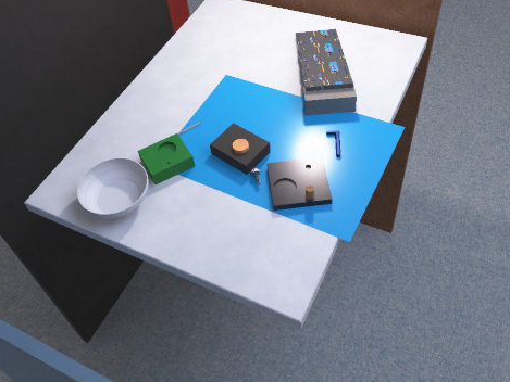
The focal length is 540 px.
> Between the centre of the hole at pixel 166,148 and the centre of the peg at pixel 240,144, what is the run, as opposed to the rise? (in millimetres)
around 150 millimetres
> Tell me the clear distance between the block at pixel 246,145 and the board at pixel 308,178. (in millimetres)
around 21 millimetres
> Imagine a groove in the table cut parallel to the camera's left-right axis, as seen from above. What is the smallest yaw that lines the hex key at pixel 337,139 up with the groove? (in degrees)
around 87°
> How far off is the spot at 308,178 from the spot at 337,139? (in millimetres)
around 121 millimetres
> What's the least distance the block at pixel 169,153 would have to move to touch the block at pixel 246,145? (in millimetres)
around 43 millimetres
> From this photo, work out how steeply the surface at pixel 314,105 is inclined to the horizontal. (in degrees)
around 89°
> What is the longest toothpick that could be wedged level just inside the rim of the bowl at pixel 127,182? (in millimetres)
around 132 millimetres
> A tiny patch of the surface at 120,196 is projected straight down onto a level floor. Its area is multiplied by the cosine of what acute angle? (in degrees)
around 0°
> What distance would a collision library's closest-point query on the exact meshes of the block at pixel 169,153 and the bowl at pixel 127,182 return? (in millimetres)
around 9 millimetres
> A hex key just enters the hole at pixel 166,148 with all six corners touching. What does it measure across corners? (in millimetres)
around 38 millimetres
